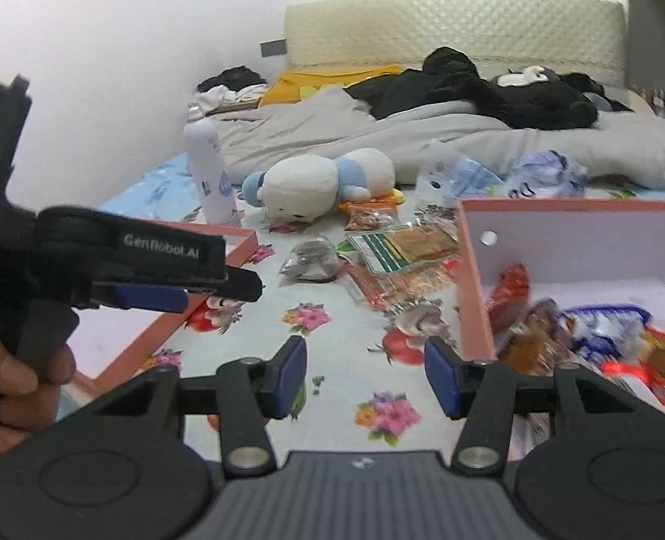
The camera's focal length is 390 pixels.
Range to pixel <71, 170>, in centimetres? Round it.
129

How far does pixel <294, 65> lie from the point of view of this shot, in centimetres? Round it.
195

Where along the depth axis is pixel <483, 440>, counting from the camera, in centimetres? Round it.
6

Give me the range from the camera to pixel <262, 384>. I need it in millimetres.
91

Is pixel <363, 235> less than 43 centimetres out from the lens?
no

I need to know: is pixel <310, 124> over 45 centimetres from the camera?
yes

